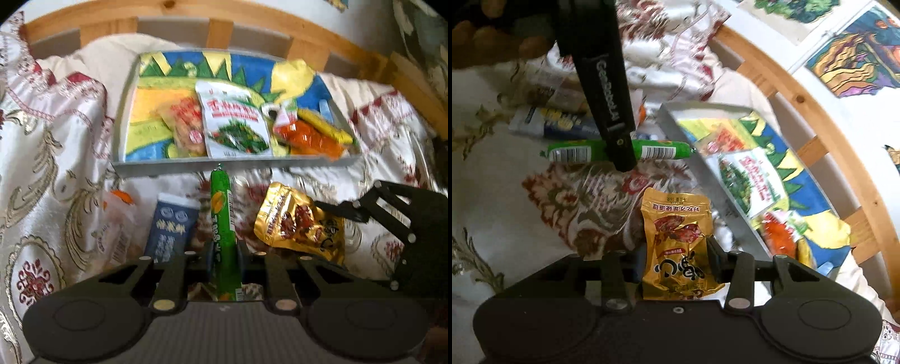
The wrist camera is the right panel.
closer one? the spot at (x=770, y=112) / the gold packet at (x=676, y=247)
the gold packet at (x=676, y=247)
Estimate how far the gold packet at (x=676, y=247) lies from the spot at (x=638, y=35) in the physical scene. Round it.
About 0.39 metres, straight-line.
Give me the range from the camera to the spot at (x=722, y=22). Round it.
The depth is 0.43 metres.
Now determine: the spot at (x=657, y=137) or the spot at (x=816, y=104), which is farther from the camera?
The spot at (x=816, y=104) is further away.
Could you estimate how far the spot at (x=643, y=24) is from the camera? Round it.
Maybe 0.29 metres.
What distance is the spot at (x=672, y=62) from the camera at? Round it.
It's about 0.35 metres away.
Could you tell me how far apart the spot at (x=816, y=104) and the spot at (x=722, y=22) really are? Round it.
About 0.34 metres, straight-line.
